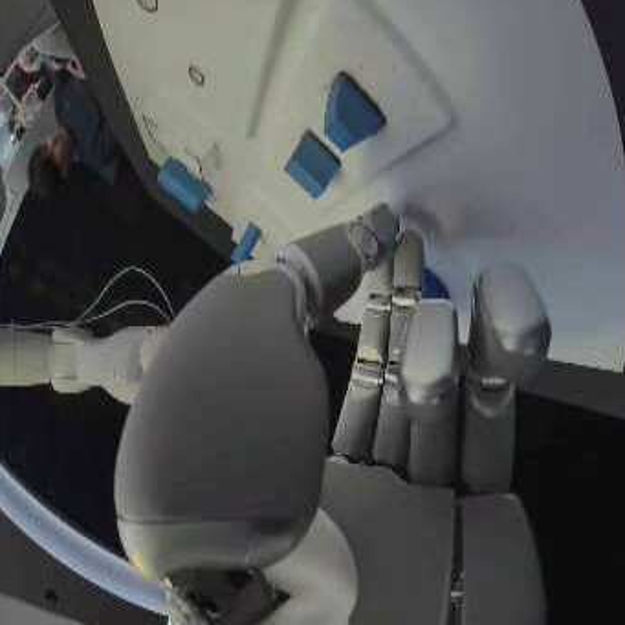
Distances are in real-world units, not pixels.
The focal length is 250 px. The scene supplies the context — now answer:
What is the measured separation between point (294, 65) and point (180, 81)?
9.7cm

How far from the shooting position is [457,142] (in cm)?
7.6

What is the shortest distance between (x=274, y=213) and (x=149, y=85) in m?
0.147

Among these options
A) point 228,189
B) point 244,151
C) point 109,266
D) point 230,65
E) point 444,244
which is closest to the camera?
point 230,65

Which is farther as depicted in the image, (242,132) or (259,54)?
(242,132)

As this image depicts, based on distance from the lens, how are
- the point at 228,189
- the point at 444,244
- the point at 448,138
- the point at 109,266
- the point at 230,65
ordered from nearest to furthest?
the point at 448,138, the point at 230,65, the point at 444,244, the point at 228,189, the point at 109,266

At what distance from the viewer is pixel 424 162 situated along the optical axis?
0.094 meters

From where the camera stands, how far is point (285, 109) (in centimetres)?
11.2

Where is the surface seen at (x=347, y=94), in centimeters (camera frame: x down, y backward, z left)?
(-6.3, -7.7, -1.2)

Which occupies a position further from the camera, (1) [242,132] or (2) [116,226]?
(2) [116,226]

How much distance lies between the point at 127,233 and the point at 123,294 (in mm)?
253

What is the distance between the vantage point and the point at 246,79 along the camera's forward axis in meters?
0.103

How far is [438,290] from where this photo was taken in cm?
15.5

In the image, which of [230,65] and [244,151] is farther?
[244,151]

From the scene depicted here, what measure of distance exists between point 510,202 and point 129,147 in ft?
1.766

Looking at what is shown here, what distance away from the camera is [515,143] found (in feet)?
0.197

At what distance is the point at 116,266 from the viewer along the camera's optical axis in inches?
37.65

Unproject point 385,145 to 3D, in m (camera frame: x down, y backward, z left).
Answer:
(-0.056, -0.093, -0.030)

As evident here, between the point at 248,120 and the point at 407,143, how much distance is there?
0.311 feet

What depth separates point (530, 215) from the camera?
7.5cm

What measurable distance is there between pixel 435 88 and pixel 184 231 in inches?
47.24

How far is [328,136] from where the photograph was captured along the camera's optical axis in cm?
8.3

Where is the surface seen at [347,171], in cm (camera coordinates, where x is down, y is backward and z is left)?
(-5.8, -11.9, -1.7)
